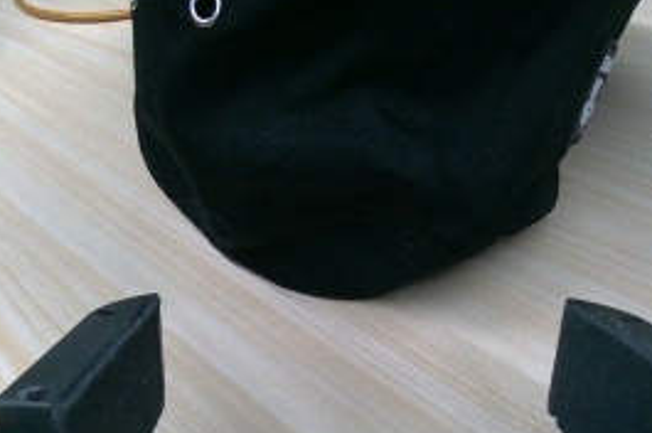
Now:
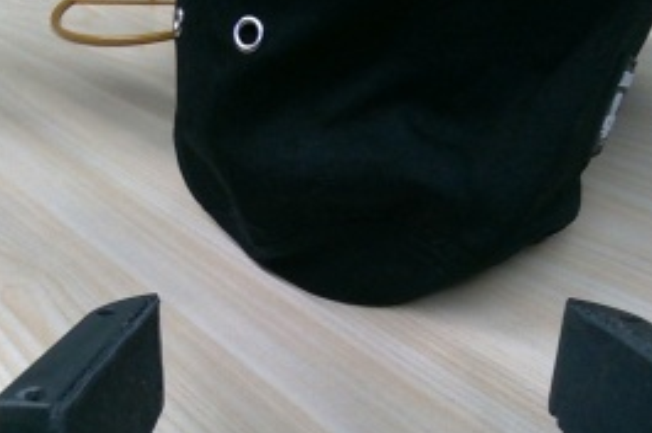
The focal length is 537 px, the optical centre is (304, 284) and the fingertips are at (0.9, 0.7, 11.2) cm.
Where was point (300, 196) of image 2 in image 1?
[264, 184]
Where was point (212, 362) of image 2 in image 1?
[173, 358]
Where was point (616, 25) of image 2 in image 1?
[596, 6]
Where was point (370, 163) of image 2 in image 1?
[338, 149]
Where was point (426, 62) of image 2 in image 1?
[398, 42]
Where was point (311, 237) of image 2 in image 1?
[277, 227]
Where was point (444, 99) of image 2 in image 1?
[416, 82]
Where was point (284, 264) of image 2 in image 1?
[249, 255]
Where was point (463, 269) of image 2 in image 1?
[436, 261]
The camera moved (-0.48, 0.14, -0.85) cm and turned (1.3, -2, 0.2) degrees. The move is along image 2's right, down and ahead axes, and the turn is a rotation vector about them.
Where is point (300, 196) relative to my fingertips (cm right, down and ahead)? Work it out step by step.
In image 1: (264, 184)
Lens distortion: small
With the camera's turn undone = (264, 184) rotated by (-1.3, 2, -0.2) degrees = (283, 197)
Shift in x = 283 − 300 = -17 px
Pixels from centre = 283 − 304 = -21 px
Depth = (focal length × move right − pixels from centre × move ahead) / shift = (537 × (-0.48) − (-21) × (-0.85)) / (-17) = (-257.76 − 17.85) / (-17) = -275.61 / (-17) = 16.2 cm
Right of the camera = (x − centre x) × depth / focal length = (300 − 304) × 16.2 / 537 = -0.1 cm
Down from the camera = (y − centre y) × depth / focal length = (196 − 284) × 16.2 / 537 = -2.7 cm
Offset = (right, down, depth) − fingertips = (-0.1, -2.7, 16.2) − (0.9, 0.7, 11.2) = (-1.0, -3.4, 5.0) cm
Between the fingers? no
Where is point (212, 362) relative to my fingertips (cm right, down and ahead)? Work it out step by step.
In image 1: (173, 358)
Lens distortion: small, but the shift is too small to rely on once the turn is undone
Estimated depth ≈ 17.1 cm
Right of the camera = (x − centre x) × depth / focal length = (212 − 304) × 17.1 / 537 = -2.9 cm
Down from the camera = (y − centre y) × depth / focal length = (362 − 284) × 17.1 / 537 = 2.5 cm
Offset = (right, down, depth) − fingertips = (-2.9, 2.5, 17.1) − (0.9, 0.7, 11.2) = (-3.8, 1.8, 5.9) cm
Between the fingers? no
